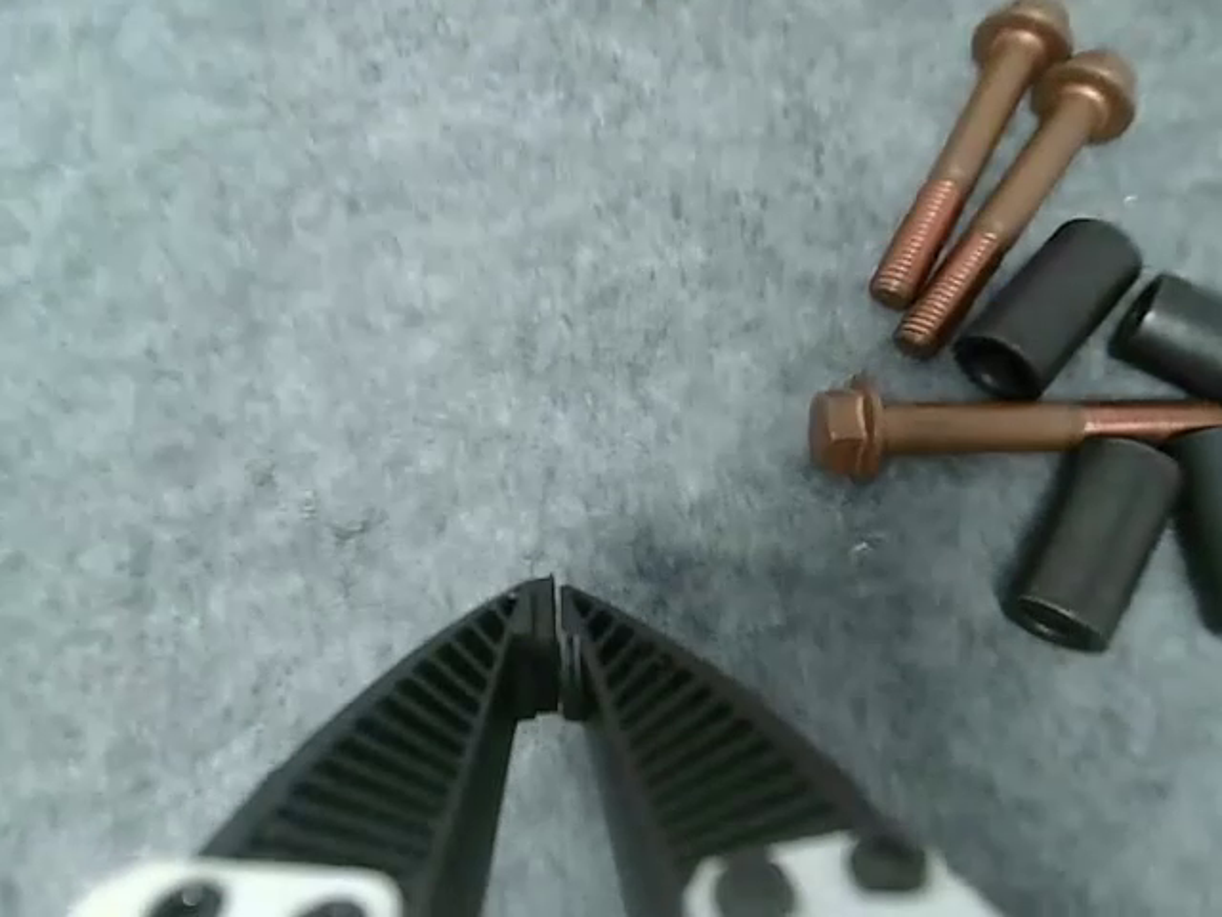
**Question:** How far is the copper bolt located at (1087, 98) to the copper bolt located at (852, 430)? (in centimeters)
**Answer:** 9

